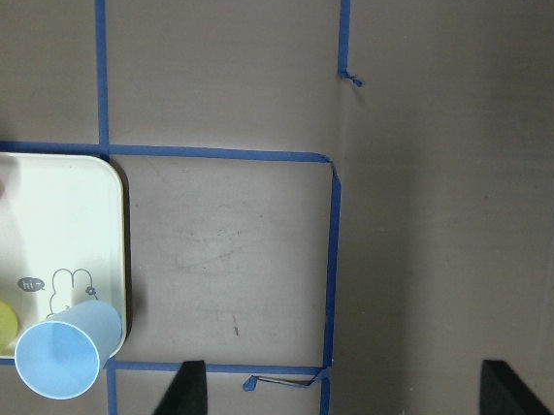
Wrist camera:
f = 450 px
(1) Fingertips: closer than 0.7 m to the blue cup?
Solution: yes
